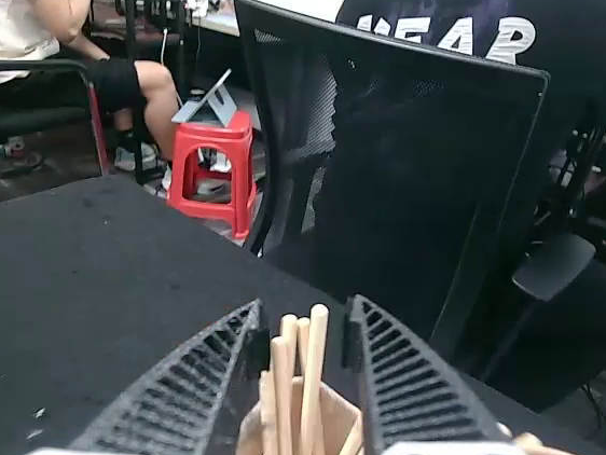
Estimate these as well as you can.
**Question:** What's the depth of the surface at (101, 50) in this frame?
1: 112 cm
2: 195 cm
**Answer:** 2: 195 cm

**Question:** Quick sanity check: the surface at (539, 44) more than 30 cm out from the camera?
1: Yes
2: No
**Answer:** 1: Yes

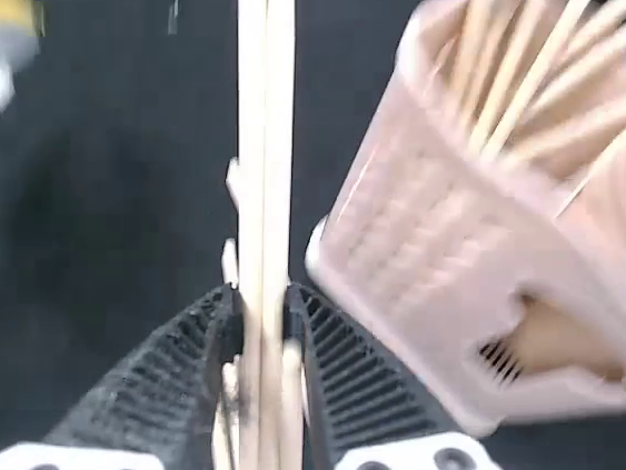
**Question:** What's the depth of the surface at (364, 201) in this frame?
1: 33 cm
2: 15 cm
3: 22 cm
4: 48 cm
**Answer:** 3: 22 cm

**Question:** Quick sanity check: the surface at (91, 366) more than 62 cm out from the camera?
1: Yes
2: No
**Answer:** 2: No

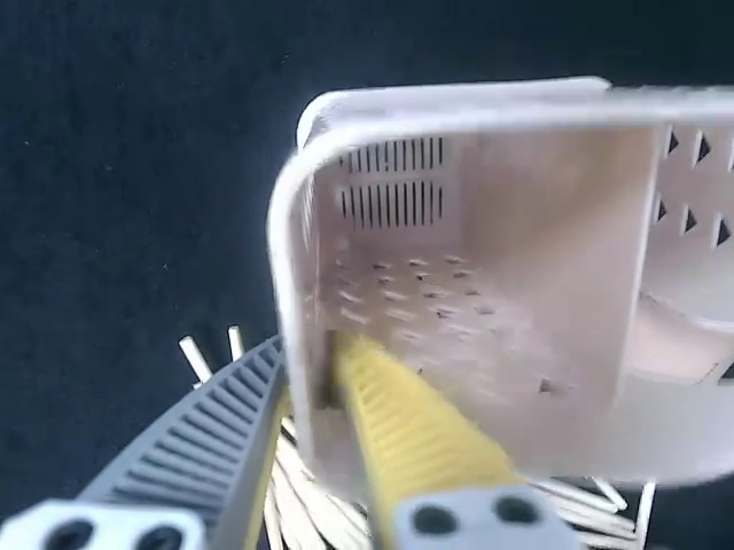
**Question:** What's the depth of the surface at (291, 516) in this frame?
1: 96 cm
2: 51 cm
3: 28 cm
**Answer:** 3: 28 cm

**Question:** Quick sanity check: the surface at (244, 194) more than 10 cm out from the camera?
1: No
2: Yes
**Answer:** 2: Yes

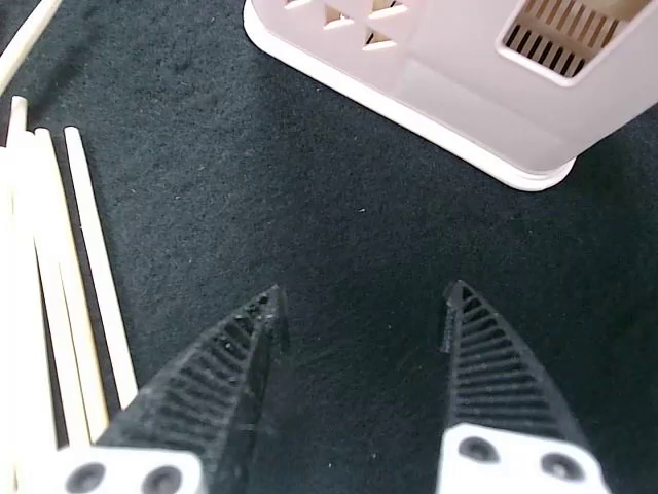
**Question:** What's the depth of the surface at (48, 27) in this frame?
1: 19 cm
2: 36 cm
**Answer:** 1: 19 cm

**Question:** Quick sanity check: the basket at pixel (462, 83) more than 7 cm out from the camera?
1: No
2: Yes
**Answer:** 2: Yes

